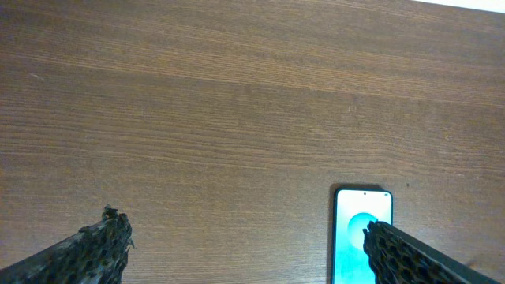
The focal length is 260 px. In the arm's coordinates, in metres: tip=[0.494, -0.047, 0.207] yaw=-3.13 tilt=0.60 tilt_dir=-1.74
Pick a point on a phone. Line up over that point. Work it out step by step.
Phone: pixel (361, 204)
Going straight down, the gripper lands at: (229, 194)
Error right in the picture ≈ 0.167 m
Error up in the picture ≈ -0.013 m
Picture right, in the arm's axes = (cos(yaw), sin(yaw)) = (cos(-3.13), sin(-3.13)) = (-1.000, -0.012)
Picture up, in the arm's axes = (-sin(yaw), cos(yaw)) = (0.012, -1.000)
Move = error right * picture right + error up * picture up = 0.167 * (-1.000, -0.012) + (-0.013) * (0.012, -1.000) = (-0.167, 0.011) m
Target = tip + move = (0.494, -0.047) + (-0.167, 0.011) = (0.327, -0.036) m
Distance to move = sqrt((-0.167)^2 + 0.011^2) = 0.167 m
Lined up before the move (within 0.02 m)? 0.167 >= 0.02, so no
